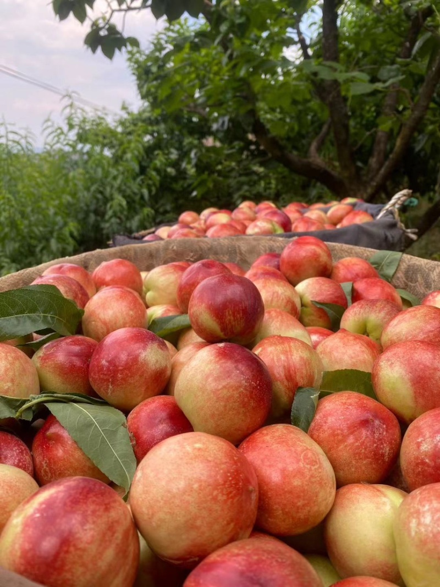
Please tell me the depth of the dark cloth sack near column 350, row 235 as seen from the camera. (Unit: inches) Roughly 41.5 in.
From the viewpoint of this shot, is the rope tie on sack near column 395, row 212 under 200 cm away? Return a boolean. True
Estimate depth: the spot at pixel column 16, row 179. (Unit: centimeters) Roughly 143.8 cm.
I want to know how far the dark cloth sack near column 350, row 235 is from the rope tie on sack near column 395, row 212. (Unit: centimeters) Roughly 12.1 cm.
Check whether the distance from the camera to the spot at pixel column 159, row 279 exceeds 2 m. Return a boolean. False
